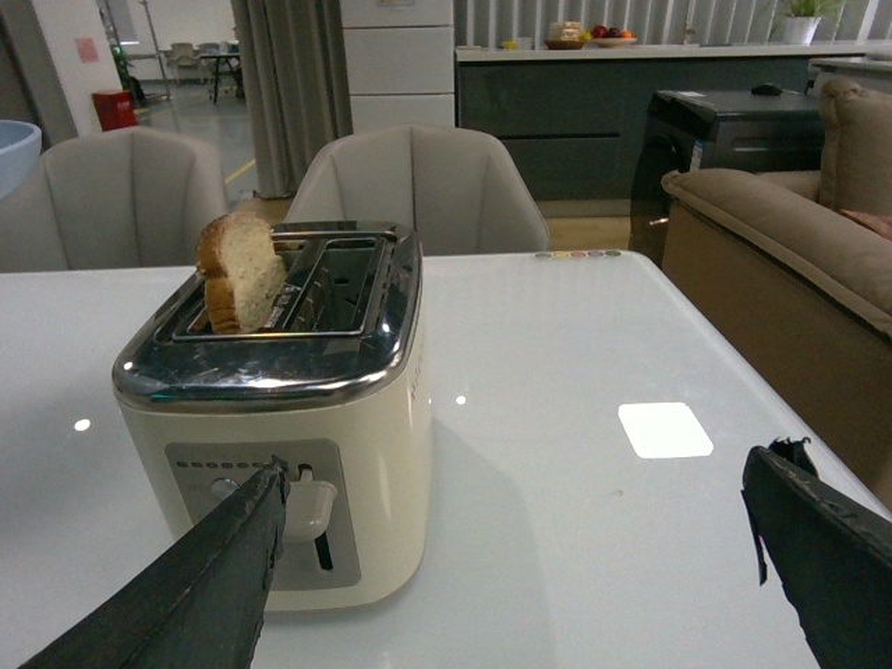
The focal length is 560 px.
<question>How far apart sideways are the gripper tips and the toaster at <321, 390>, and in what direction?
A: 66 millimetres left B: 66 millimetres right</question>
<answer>A</answer>
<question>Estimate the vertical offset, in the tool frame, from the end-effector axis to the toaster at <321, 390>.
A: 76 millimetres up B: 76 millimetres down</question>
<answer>B</answer>
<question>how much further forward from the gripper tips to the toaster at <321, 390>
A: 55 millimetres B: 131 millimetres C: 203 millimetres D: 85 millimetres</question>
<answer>B</answer>
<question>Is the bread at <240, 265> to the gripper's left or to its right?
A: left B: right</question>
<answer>A</answer>
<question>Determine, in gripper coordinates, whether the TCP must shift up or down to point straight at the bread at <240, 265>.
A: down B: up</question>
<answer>A</answer>
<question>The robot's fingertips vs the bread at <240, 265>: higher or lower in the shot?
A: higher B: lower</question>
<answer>B</answer>
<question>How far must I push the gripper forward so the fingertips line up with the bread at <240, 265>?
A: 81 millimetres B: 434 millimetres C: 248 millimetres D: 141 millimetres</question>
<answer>C</answer>
